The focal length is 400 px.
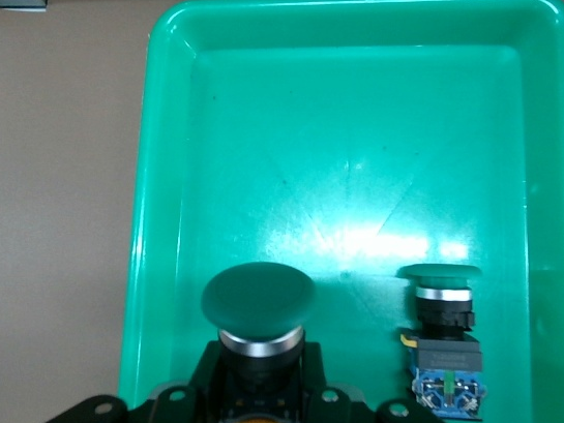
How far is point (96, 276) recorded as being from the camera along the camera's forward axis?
0.261m

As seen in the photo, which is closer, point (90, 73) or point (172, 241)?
point (172, 241)

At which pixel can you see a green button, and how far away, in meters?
(257, 314), 0.123 meters

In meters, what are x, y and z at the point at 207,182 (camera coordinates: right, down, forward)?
(-0.048, -0.019, 0.261)

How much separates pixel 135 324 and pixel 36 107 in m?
0.174

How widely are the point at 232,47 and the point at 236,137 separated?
6.2cm

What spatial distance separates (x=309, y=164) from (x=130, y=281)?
12.7 cm

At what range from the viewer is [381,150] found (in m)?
0.249

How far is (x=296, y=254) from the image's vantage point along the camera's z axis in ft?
0.806

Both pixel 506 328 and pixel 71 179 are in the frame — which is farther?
pixel 71 179

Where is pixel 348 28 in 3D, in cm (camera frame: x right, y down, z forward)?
(4.1, -11.3, 24.9)

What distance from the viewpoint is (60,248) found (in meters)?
0.267

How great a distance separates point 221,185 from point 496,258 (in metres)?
0.173

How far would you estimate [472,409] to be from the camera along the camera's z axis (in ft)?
0.642

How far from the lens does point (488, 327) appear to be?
225 mm

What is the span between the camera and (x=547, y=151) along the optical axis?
0.737ft

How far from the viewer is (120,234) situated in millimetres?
263
